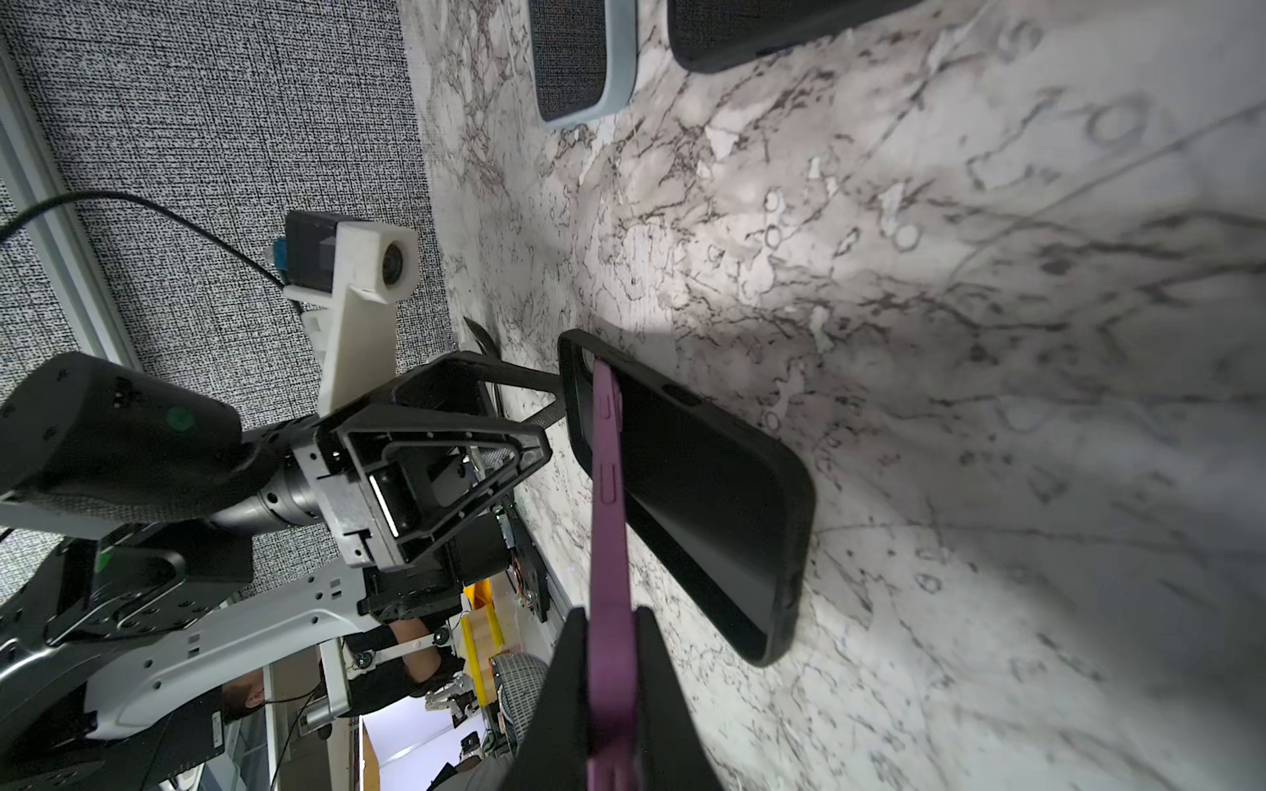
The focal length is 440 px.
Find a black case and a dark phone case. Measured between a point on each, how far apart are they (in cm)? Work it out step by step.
Black case: at (719, 487), depth ≈ 14.2 cm
Dark phone case: at (736, 446), depth ≈ 12.9 cm
Gap across the image ≈ 1.4 cm
Depth gap = 14.2 - 12.9 = 1.3 cm
Distance = √(gap across the image² + depth gap²) = √(1.4² + 1.3²) = 1.9 cm
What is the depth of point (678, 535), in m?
0.176
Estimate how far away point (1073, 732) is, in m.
0.078
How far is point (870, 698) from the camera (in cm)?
11.5
